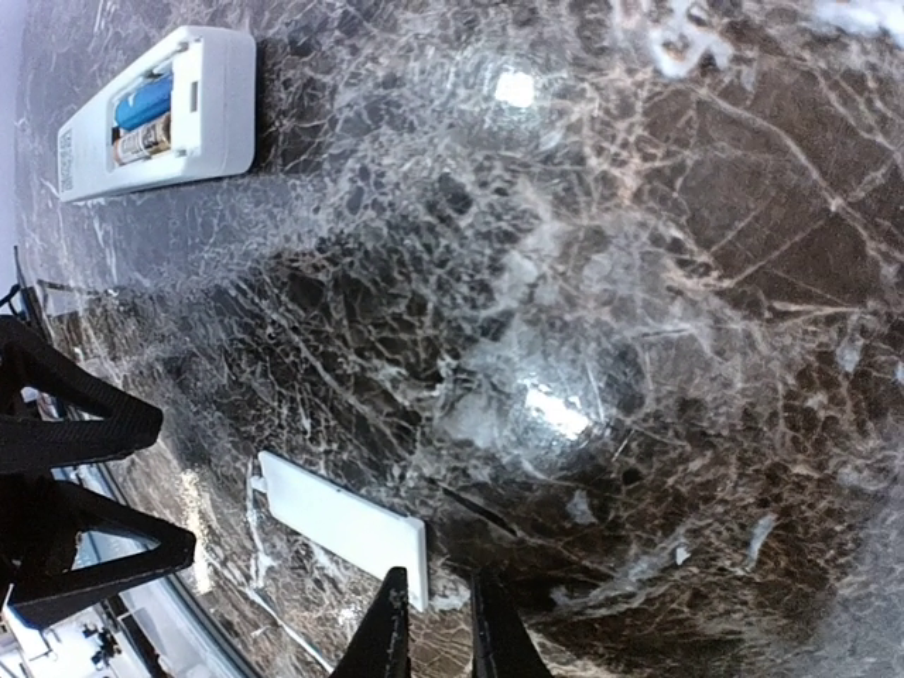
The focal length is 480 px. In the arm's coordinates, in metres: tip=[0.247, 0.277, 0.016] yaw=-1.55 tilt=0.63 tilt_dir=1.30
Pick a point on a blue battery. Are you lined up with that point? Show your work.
Blue battery: at (146, 105)
Spot straight below the gripper: (456, 570)
Error right in the picture ≈ -0.080 m
Error up in the picture ≈ 0.107 m
Picture right, in the arm's axes = (cos(yaw), sin(yaw)) = (cos(-1.55), sin(-1.55)) = (0.021, -1.000)
Picture up, in the arm's axes = (-sin(yaw), cos(yaw)) = (1.000, 0.021)
Move = error right × picture right + error up × picture up = -0.080 × (0.021, -1.000) + 0.107 × (1.000, 0.021) = (0.105, 0.082) m
Target = tip + move = (0.247, 0.277) + (0.105, 0.082) = (0.352, 0.359) m
Length of the move = √(0.105² + 0.082²) = 0.133 m
Lined up (within 0.02 m)? 0.133 ≥ 0.02, so no
